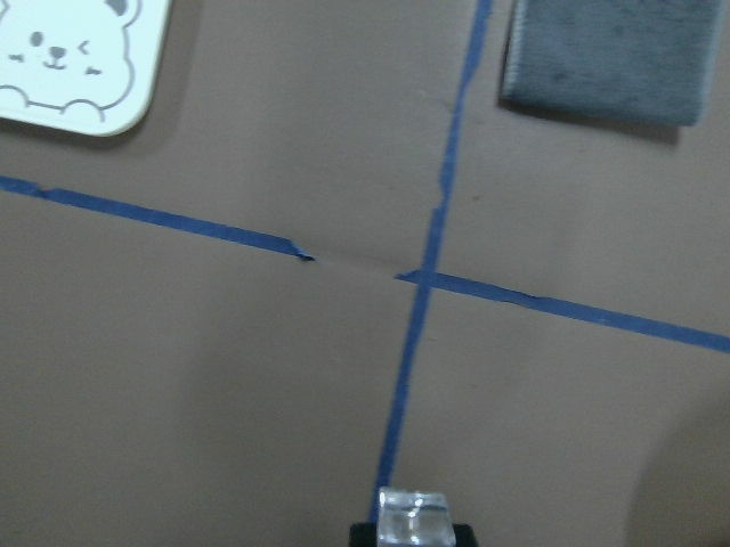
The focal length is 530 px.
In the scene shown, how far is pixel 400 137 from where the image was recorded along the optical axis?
345 millimetres

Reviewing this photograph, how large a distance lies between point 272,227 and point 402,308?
10.0 cm

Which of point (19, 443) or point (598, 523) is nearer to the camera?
point (598, 523)

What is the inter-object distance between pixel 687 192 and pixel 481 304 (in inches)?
5.82

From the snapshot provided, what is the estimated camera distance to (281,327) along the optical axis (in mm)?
344

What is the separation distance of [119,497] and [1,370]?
4.59 inches

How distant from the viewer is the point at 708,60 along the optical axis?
12.70 inches

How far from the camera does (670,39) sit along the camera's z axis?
1.067 ft

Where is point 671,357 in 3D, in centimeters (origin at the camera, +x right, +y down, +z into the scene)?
(19.1, 5.4, 33.0)

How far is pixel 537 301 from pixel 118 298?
0.901 ft

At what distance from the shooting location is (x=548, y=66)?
32.9 cm

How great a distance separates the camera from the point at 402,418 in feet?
1.11

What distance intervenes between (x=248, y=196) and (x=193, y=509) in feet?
0.68

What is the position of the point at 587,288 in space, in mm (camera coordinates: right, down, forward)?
(140, 11, 334)

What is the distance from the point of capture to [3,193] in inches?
14.09

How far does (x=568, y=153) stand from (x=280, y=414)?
0.25m

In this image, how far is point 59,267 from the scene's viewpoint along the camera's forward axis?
354 millimetres

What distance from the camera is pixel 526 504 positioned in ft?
1.09

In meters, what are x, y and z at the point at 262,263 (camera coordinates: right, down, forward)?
(-0.068, -0.005, 0.347)
